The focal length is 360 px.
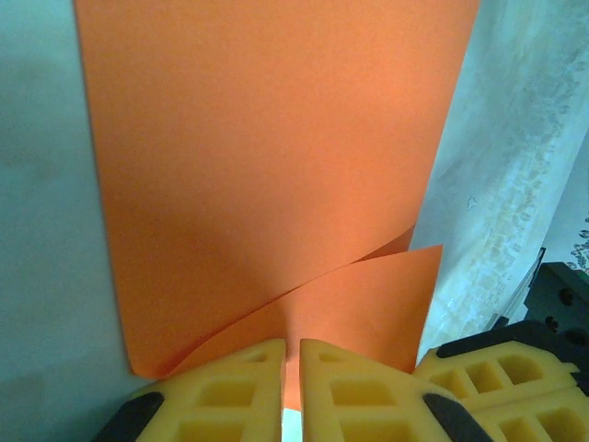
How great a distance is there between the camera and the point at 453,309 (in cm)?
23.8

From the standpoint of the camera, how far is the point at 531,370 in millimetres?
117

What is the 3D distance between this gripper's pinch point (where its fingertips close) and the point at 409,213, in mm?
62

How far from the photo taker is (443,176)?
141 millimetres

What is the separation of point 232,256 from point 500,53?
0.458ft

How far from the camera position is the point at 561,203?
1.875ft

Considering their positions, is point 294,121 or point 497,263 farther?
point 497,263

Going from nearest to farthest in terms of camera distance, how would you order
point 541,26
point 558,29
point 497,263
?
point 541,26, point 558,29, point 497,263

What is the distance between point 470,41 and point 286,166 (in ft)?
0.294

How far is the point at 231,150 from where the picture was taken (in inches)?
2.46

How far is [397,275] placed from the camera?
0.385ft

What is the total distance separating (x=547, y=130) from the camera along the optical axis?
0.880 ft

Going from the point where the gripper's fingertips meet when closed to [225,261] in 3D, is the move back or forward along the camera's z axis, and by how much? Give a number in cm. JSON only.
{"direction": "back", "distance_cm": 2.3}

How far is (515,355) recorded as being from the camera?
120mm

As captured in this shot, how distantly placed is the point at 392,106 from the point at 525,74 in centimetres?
13.2

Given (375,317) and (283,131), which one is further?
(375,317)

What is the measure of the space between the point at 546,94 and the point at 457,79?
0.499 feet

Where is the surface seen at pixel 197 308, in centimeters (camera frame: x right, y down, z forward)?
(-1.7, 1.6, 6.9)

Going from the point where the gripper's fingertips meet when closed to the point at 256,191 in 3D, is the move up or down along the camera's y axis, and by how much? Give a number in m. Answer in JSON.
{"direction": "up", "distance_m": 0.041}

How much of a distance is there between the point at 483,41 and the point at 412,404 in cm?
12.5

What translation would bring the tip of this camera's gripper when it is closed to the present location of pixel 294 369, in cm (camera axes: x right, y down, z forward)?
(0.0, -0.1, -1.2)

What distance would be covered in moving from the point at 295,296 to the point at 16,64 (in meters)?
0.071

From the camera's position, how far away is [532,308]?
154 mm

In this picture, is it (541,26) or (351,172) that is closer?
(351,172)

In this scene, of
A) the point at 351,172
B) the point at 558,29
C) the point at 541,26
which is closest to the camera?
the point at 351,172

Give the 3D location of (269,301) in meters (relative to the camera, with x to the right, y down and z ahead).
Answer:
(-0.005, 0.018, 0.085)

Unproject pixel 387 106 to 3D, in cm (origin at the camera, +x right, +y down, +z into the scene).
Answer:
(2.5, -3.0, 9.1)
